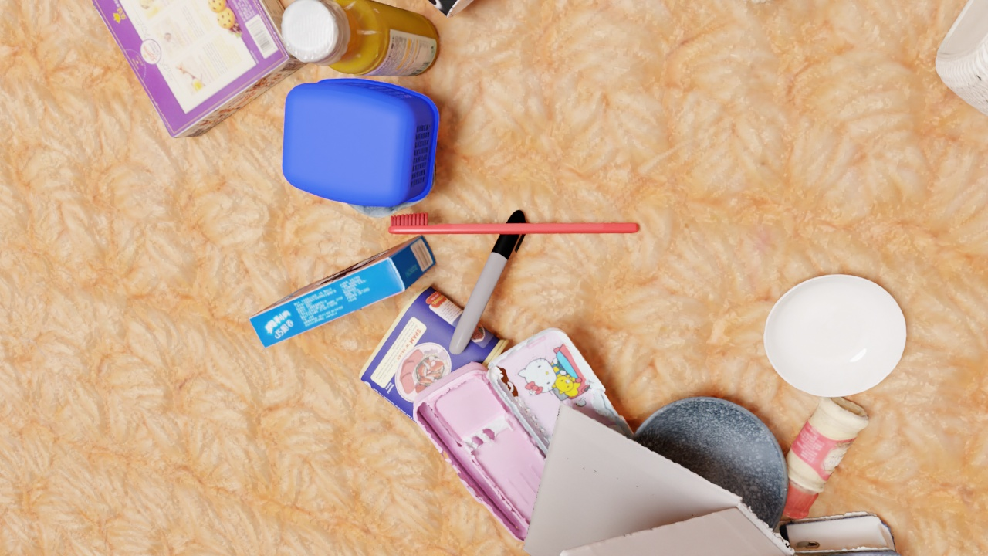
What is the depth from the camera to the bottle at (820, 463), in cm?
59.9
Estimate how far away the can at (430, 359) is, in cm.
65.5
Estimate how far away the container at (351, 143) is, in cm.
55.5
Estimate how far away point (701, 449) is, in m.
0.584
